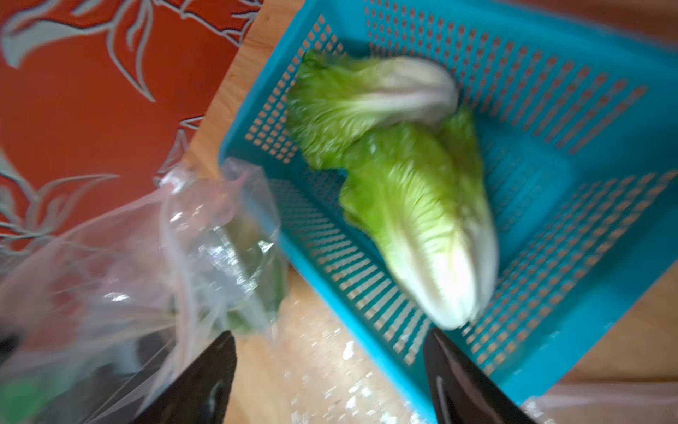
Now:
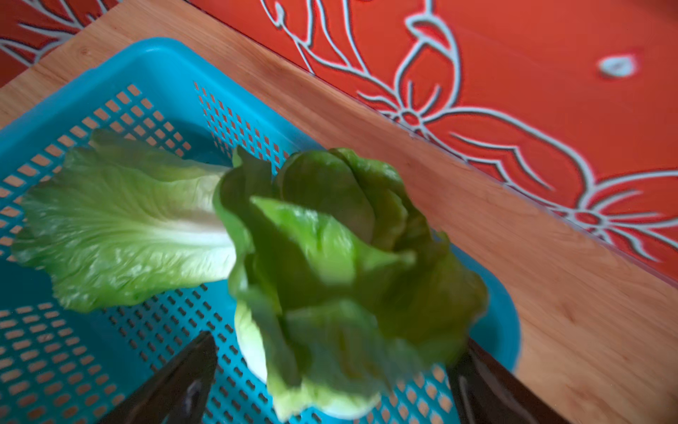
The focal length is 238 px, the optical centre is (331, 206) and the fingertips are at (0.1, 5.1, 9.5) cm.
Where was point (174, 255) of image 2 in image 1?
[369, 122]
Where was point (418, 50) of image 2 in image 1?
out of view
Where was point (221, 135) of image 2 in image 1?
[380, 39]
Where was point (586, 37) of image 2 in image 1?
out of view
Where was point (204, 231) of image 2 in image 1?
[391, 97]
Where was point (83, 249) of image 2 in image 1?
[316, 126]
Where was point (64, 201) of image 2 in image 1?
[304, 96]
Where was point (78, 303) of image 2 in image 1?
[315, 163]
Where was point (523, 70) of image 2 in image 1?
out of view
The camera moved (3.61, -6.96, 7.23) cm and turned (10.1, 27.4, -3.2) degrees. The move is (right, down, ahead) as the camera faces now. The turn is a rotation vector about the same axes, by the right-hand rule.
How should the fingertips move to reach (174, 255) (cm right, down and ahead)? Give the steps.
Same point in image 1: (369, 122)
Lens distortion: small, but non-square pixels can throw off triangulation
Estimated depth: about 16.8 cm
Right of the camera: about -11.1 cm
Down from the camera: about 3.2 cm
Offset = (right, down, depth) - fingertips = (-11.1, 3.2, 16.8) - (0.1, 5.1, 9.5) = (-11.2, -1.9, 7.3) cm
Between the fingers? no
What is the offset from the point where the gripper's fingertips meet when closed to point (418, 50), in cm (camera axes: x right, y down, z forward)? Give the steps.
Same point in image 1: out of view, so can't triangulate
Estimated depth: about 24.7 cm
Right of the camera: about 9.1 cm
Down from the camera: about -15.1 cm
Offset = (right, down, depth) - fingertips = (9.1, -15.1, 24.7) - (0.1, 5.1, 9.5) = (9.0, -20.2, 15.2) cm
Between the fingers? no
